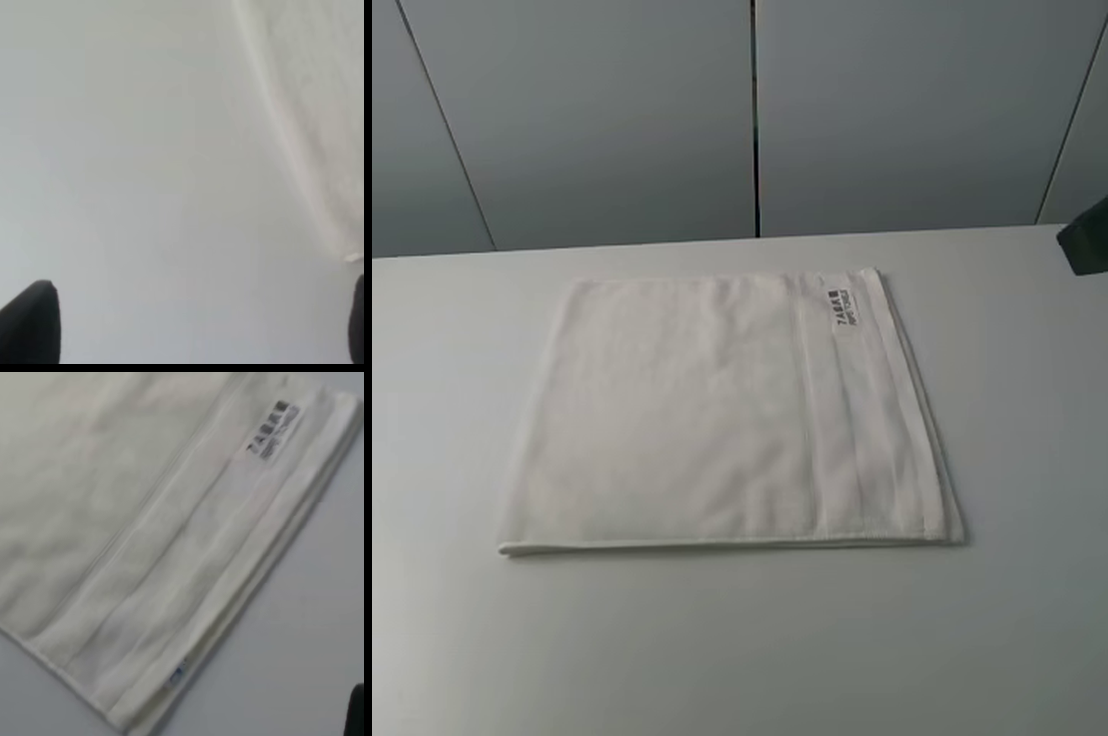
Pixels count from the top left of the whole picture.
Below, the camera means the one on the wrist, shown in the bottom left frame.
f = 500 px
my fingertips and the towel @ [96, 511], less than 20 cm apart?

nope

